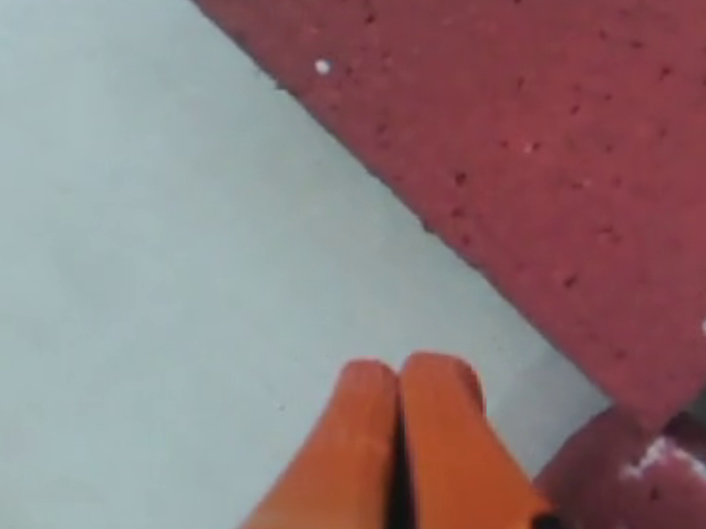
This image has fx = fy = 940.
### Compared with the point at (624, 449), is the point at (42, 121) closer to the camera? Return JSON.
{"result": false}

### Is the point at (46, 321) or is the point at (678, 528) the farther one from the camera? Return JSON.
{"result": "point at (46, 321)"}

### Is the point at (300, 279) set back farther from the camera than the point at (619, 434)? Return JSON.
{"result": true}

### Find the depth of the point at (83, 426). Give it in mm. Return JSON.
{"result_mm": 204}

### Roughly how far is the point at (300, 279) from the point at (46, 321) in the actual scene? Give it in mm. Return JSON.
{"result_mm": 56}

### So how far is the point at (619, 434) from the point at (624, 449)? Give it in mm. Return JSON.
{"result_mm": 2}

